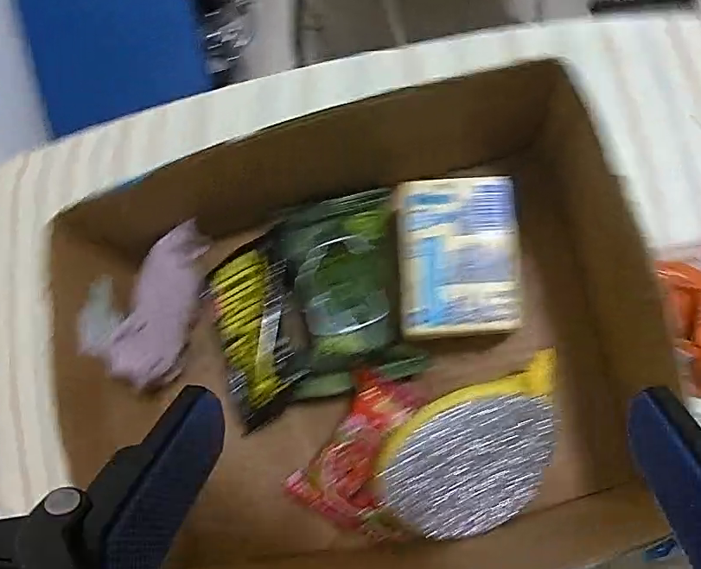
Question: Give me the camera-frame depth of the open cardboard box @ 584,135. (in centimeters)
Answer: 27.1

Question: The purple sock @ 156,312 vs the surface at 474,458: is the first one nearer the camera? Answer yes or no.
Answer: No

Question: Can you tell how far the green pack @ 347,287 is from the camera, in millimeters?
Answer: 332

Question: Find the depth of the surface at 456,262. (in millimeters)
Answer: 308

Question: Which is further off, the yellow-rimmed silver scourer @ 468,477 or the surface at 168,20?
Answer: surface at 168,20

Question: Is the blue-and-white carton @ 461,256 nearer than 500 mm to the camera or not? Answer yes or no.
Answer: Yes

